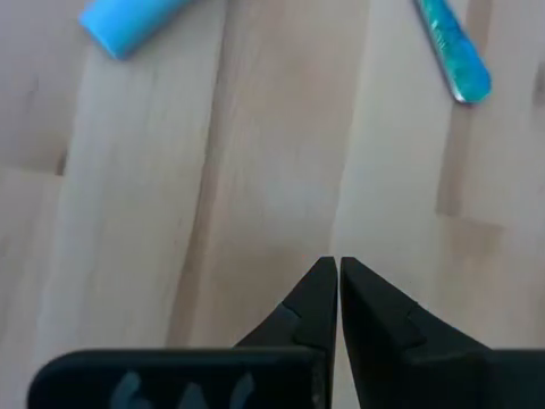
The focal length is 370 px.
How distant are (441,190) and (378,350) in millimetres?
101

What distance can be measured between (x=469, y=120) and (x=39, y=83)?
0.16 metres

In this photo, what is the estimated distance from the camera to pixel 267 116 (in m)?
0.13

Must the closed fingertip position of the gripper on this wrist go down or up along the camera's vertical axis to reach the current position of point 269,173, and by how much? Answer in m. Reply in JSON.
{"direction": "up", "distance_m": 0.031}

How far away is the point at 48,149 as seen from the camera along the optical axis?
113 millimetres

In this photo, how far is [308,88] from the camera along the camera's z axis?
0.434 ft

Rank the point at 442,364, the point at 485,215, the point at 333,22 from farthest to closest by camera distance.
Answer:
1. the point at 485,215
2. the point at 333,22
3. the point at 442,364

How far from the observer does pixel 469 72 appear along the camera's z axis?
14.4 cm

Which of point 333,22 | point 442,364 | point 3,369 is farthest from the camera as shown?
point 333,22

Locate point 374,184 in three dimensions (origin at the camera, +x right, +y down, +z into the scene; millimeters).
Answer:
(40, -8, 140)

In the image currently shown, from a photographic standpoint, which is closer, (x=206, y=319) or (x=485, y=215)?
(x=206, y=319)

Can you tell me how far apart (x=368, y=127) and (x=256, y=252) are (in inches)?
2.49

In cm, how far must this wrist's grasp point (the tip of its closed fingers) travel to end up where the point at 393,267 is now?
4.5

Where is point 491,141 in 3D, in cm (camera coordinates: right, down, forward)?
(9.6, -2.8, 15.4)

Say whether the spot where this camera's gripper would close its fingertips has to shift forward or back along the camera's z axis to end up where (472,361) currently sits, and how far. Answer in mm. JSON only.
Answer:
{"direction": "back", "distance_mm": 72}

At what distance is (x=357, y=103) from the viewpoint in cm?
13.7

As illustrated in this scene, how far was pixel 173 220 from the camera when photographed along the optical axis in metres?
0.12

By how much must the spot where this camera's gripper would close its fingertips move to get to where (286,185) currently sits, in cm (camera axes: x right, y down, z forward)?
(-1.5, -2.7, 2.3)

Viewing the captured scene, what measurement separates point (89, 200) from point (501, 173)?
0.534ft

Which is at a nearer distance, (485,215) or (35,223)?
(35,223)

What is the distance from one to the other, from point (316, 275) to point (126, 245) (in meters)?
0.06

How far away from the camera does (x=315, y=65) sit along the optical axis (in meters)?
0.13

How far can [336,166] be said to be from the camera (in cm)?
13.6

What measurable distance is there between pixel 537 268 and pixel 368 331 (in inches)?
5.48

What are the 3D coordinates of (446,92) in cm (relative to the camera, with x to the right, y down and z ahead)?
(7.3, -4.7, 14.7)

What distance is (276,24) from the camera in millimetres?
129
